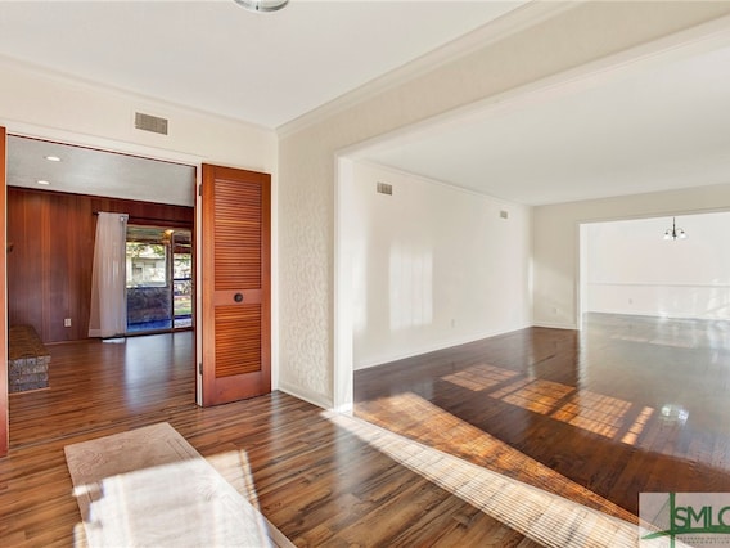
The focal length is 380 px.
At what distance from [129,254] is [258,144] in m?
5.33

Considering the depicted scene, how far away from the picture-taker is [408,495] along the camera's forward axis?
2.17 m

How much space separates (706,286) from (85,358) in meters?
13.8

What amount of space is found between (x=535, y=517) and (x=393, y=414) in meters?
1.55

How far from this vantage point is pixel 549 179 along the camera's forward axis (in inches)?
246

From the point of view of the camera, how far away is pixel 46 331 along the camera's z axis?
657 centimetres

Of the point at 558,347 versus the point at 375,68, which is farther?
the point at 558,347

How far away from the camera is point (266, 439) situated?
2863mm

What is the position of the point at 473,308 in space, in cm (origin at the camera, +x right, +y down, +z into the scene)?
(196, 61, 695)

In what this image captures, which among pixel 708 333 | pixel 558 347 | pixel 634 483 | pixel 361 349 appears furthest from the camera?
pixel 708 333

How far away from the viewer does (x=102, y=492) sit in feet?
7.10

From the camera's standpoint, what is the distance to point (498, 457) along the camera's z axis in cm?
262

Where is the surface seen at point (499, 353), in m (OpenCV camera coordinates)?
(2.06, 1.21, 5.90)

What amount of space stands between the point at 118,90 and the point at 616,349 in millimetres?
7260

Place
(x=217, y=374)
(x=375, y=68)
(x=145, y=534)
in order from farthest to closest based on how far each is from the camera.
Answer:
(x=217, y=374), (x=375, y=68), (x=145, y=534)

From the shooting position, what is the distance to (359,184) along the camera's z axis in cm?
497

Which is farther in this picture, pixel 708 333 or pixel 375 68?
pixel 708 333

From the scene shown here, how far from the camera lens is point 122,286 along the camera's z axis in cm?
727

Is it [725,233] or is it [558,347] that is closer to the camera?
[558,347]

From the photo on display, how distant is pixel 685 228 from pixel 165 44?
41.4ft

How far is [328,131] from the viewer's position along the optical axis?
3511 mm

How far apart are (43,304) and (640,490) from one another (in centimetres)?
834

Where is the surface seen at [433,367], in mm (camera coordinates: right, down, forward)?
(902, 1224, 5052)
